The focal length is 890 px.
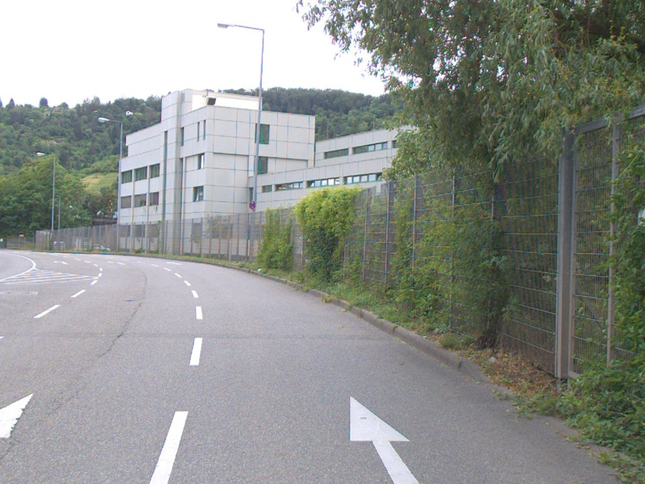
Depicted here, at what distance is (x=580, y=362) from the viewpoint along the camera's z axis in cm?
920

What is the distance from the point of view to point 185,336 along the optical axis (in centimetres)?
1410

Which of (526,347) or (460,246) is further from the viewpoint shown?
(460,246)

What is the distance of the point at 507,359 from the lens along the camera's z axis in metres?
10.5

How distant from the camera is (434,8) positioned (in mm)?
10223

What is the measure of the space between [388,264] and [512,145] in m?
9.46

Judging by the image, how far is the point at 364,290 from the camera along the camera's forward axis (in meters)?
21.0

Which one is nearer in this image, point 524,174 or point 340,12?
point 340,12

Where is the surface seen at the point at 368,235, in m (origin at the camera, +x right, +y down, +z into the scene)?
(1.07, -0.15, 21.17)

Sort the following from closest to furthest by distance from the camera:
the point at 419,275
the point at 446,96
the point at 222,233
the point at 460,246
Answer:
the point at 446,96 < the point at 460,246 < the point at 419,275 < the point at 222,233

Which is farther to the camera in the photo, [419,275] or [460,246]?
[419,275]

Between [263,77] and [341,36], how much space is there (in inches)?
1311

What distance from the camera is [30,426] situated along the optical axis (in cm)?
708

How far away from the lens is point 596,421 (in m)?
7.20

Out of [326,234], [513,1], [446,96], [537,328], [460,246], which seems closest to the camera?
[513,1]

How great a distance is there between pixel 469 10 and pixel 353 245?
13453 millimetres

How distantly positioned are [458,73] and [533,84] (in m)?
2.35

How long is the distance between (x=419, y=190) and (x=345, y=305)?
4.87 metres

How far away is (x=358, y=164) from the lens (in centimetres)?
7866

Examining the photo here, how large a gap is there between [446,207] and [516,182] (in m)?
1.23

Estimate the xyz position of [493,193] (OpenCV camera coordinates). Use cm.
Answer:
(227, -62, 1197)

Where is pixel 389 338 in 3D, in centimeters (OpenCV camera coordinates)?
(106, 146, 1423)

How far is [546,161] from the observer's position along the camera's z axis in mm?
10109
